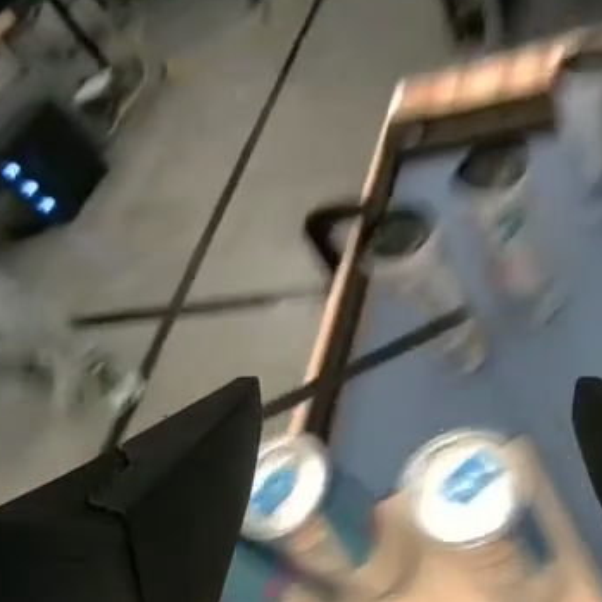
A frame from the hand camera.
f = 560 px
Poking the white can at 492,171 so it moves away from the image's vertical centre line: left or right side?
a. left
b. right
a. left
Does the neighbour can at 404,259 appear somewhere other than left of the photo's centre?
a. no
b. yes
b. yes
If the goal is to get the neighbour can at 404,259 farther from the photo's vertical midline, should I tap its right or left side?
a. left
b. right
a. left
